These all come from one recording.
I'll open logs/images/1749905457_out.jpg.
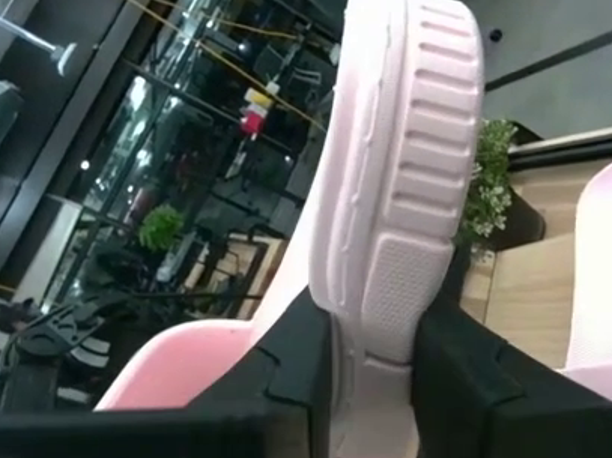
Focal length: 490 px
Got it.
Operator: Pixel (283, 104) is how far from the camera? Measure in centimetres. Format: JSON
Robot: {"result_cm": 441}
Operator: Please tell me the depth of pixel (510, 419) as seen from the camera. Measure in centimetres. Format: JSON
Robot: {"result_cm": 5}
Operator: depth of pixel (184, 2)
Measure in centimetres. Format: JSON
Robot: {"result_cm": 440}
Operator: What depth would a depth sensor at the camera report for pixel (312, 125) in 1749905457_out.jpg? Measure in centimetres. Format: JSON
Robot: {"result_cm": 461}
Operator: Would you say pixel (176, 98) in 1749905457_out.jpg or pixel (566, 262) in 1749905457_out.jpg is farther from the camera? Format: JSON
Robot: {"result": "pixel (176, 98) in 1749905457_out.jpg"}
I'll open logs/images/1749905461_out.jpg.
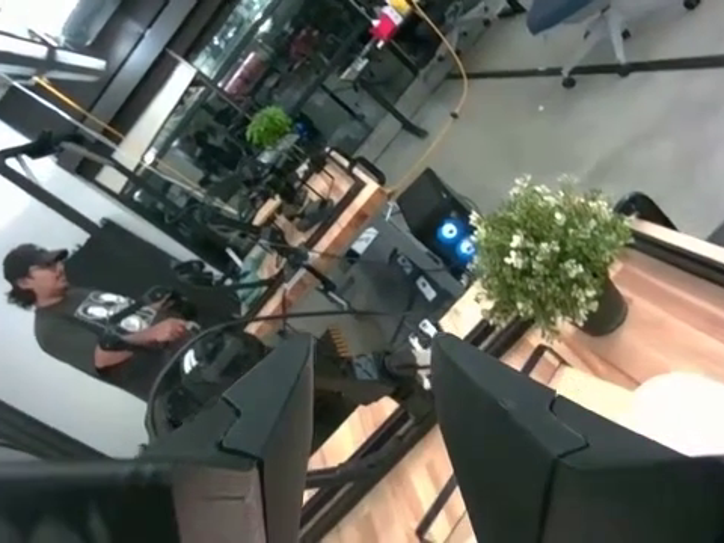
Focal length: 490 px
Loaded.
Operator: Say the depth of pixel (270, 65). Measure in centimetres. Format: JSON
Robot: {"result_cm": 443}
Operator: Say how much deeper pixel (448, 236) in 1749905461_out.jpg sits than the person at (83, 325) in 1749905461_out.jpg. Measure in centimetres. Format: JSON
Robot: {"result_cm": 29}
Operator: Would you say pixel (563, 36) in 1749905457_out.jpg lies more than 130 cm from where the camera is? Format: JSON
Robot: {"result": true}
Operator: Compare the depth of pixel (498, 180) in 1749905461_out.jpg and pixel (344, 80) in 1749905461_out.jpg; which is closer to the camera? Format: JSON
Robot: {"result": "pixel (498, 180) in 1749905461_out.jpg"}
